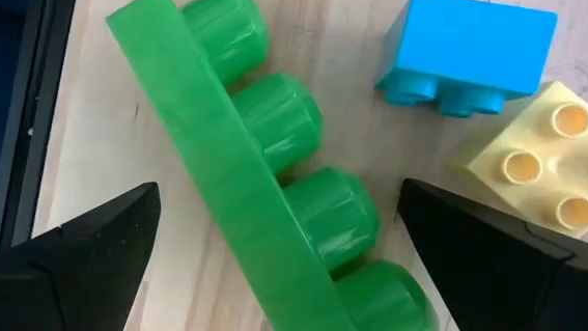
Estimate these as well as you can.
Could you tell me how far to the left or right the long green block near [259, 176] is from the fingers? 10 millimetres left
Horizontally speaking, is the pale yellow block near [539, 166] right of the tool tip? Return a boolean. true
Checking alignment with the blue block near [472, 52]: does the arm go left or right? right
